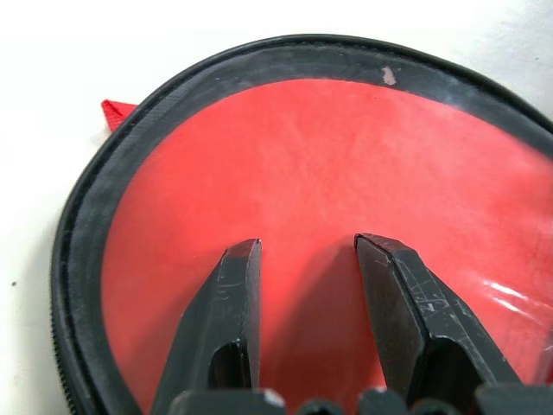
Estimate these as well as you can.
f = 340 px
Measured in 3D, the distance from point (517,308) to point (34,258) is 155mm.
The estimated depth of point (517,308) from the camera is 100mm.
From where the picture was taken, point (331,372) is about 89mm away.
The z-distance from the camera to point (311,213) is 109mm.
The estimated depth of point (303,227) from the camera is 107mm.
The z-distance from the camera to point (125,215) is 104mm.
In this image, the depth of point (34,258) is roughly 114mm.
